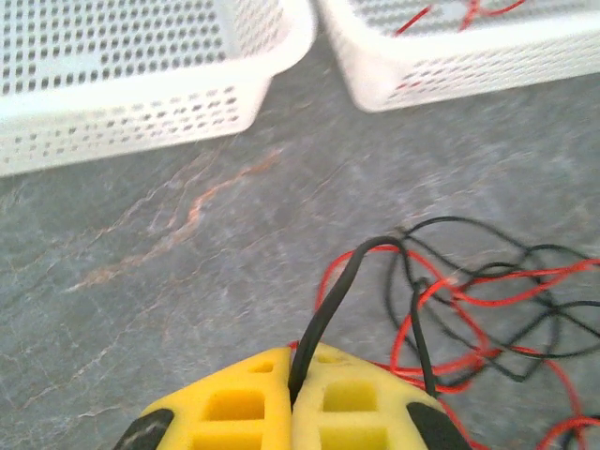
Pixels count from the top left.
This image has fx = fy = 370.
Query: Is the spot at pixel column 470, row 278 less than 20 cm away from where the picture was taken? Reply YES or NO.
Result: NO
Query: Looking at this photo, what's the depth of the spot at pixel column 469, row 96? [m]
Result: 0.32 m
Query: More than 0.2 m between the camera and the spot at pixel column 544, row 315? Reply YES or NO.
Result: YES
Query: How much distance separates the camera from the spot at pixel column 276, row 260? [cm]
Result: 26 cm
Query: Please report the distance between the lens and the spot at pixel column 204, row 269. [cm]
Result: 25 cm
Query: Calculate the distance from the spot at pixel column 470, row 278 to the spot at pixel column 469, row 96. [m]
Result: 0.16 m
